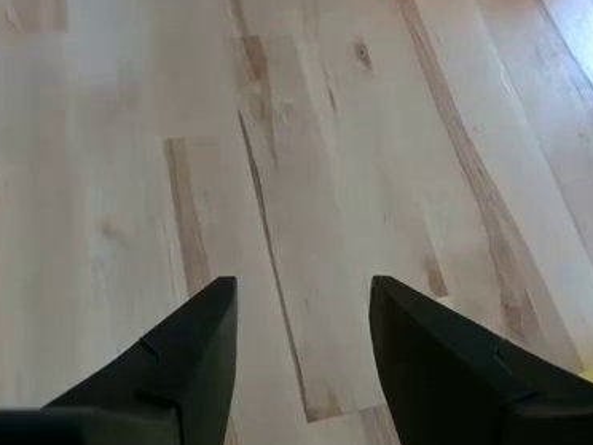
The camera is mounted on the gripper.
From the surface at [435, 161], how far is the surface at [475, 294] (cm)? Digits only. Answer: 7.8
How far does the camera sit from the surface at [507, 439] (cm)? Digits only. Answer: 6.1
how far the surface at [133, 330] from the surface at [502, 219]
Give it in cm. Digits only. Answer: 20.6
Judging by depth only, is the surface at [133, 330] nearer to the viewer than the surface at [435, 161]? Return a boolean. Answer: true
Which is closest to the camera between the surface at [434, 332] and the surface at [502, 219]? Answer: surface at [434, 332]
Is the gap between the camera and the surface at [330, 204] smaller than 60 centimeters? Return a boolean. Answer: true
